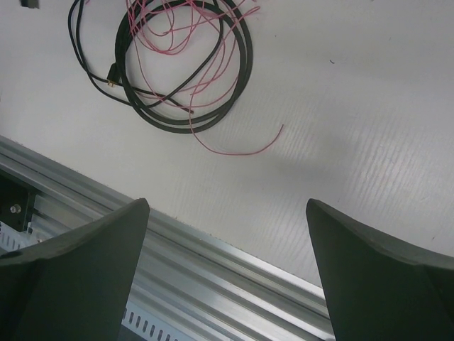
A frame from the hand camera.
how far ahead along the gripper direction is the black coil
(Unit: cm) Reply in plain English. (Use "skip" if it's out of view.)
Answer:
The black coil is 17.8 cm ahead.
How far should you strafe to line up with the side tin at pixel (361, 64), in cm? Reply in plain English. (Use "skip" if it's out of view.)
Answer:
skip
Give a pixel on a metal rail, and its distance along the optical axis in cm. (Use "skip" if it's out of view.)
Answer:
(213, 249), 30.7 cm
